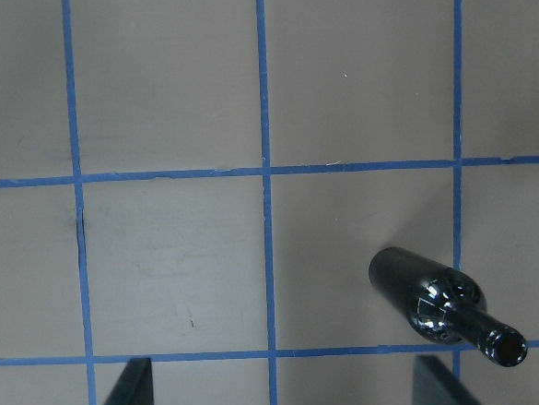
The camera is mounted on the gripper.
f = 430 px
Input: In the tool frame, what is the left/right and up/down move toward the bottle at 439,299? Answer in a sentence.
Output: The sideways and vertical offset from the gripper's axis to the bottle at 439,299 is 0.158 m right and 0.042 m down.
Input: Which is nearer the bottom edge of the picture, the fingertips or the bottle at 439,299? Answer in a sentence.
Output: The fingertips are nearer the bottom of the picture than the bottle at 439,299.
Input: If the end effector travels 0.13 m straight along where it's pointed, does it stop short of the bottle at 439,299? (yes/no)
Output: Yes.
